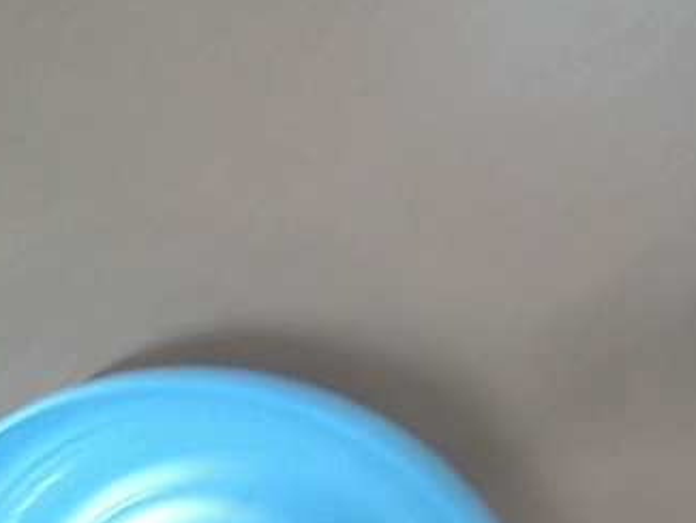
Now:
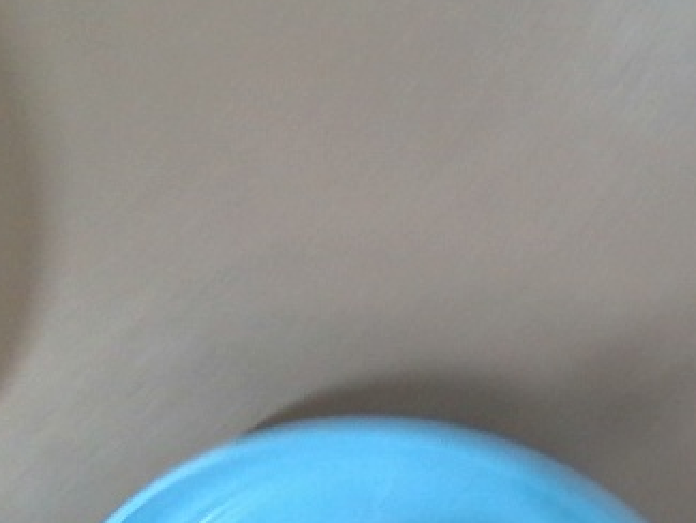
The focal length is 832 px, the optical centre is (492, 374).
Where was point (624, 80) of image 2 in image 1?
[382, 55]
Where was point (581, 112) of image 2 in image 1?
[347, 85]
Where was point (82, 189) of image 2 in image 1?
out of view
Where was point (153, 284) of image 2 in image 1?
out of view
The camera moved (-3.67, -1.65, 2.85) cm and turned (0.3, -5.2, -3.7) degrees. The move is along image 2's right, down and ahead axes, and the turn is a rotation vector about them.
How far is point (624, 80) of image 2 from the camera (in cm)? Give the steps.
In image 1: (382, 55)
Lens distortion: small
Corrected for the turn = (382, 55) rotated by (-0.3, 5.2, 3.7) degrees = (479, 58)
Parallax in x = 479 - 624 = -145 px
Pixels from centre = 479 - 492 = -13 px
Depth = (focal length * move right - pixels from centre * move ahead) / parallax = (832 * (-3.67) - (-13) * 2.85) / (-145) = (-3053.44 - (-37.05)) / (-145) = -3016.39 / (-145) = 20.8 cm
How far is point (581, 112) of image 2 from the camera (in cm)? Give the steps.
In image 1: (347, 85)
Lens distortion: small
Corrected for the turn = (347, 85) rotated by (-0.3, 5.2, 3.7) degrees = (442, 87)
Parallax in x = 442 - 581 = -139 px
Pixels from centre = 442 - 492 = -50 px
Depth = (focal length * move right - pixels from centre * move ahead) / parallax = (832 * (-3.67) - (-50) * 2.85) / (-139) = (-3053.44 - (-142.5)) / (-139) = -2910.94 / (-139) = 20.9 cm
